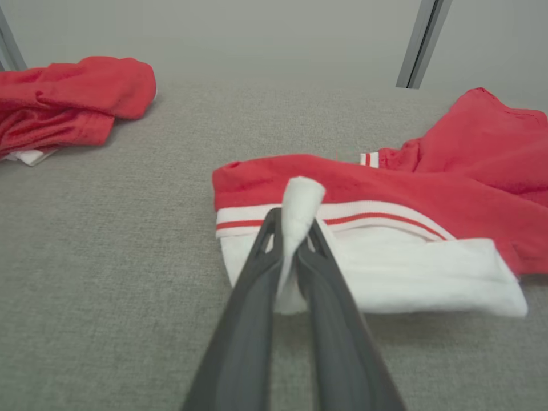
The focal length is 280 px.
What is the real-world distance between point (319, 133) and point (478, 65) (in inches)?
24.89

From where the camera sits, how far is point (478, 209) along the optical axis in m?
0.15

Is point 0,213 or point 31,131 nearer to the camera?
point 0,213

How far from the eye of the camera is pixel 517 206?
0.15 m

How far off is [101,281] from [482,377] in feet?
0.68

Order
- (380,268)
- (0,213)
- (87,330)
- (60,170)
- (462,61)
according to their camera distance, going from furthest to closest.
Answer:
(462,61)
(60,170)
(0,213)
(87,330)
(380,268)

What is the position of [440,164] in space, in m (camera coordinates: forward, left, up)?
(0.201, -0.127, 0.031)

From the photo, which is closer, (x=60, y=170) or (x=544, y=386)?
(x=544, y=386)

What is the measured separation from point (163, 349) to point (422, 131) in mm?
292

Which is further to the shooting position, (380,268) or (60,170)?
(60,170)

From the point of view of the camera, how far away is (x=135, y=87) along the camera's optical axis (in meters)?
0.29

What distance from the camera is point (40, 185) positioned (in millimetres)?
218

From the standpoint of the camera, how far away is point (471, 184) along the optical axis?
156 millimetres

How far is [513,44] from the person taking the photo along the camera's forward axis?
1.888 feet

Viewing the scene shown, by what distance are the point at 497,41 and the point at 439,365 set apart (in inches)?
30.55

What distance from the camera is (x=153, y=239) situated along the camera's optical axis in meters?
0.18

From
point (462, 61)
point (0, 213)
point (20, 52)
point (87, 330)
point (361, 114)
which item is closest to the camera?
point (87, 330)

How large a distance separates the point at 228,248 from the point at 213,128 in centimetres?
15.9

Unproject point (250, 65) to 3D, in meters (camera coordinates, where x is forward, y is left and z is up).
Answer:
(0.683, 0.058, 0.346)

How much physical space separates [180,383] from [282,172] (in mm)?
119

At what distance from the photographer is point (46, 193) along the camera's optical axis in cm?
21.1

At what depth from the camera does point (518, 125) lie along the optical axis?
285mm

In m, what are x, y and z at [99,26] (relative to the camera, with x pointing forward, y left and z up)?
(0.663, 0.413, 0.423)
